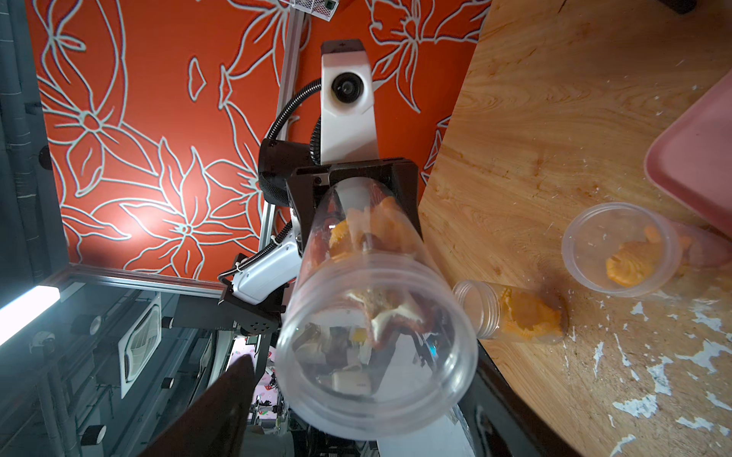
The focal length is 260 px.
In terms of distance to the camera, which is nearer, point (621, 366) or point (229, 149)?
point (621, 366)

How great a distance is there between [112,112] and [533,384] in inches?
37.10

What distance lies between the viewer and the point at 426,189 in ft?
2.395

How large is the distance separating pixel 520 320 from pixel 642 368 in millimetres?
102

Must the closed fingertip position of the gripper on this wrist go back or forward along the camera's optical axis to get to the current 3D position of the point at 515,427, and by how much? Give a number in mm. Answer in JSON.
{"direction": "back", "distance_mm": 31}

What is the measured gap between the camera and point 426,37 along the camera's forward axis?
2.075 feet

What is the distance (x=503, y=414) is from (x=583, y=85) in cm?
44.8

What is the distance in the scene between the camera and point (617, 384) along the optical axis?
0.262 m

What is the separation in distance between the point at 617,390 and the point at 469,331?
328mm

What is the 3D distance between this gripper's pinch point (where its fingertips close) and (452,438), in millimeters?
518

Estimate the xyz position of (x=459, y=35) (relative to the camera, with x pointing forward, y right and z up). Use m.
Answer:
(0.642, 0.255, 0.437)

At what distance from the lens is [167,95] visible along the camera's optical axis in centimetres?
59.0

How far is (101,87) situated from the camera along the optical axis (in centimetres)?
56.4

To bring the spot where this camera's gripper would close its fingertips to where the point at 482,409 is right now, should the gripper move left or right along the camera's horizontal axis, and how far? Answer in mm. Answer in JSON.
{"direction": "right", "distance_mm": 39}

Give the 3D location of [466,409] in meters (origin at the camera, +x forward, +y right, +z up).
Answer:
(0.096, 0.041, -0.065)

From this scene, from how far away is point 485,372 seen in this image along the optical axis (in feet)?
0.268

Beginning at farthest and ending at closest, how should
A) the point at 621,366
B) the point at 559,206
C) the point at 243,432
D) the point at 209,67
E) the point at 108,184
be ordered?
the point at 108,184 > the point at 209,67 > the point at 559,206 > the point at 621,366 > the point at 243,432

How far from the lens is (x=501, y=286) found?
0.323m

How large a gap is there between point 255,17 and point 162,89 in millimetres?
260

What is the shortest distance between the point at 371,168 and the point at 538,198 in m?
0.323

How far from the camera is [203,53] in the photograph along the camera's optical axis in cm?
57.0

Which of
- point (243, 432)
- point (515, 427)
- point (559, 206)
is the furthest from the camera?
point (559, 206)

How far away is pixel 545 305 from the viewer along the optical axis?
320 mm

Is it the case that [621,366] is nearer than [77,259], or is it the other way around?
[621,366]

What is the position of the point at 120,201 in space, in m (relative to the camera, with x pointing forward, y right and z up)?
(0.661, -0.614, 0.051)

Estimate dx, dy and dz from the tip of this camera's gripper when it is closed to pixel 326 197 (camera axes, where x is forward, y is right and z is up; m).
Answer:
(0.086, -0.023, 0.067)

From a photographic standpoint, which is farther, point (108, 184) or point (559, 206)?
point (108, 184)
